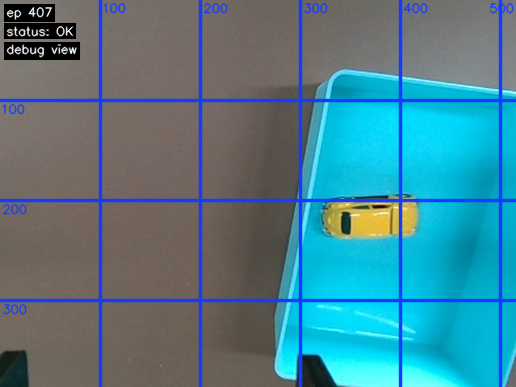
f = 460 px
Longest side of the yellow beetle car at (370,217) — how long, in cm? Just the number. 10.5
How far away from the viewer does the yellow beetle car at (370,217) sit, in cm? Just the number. 51.1
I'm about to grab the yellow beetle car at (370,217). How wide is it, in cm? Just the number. 4.4
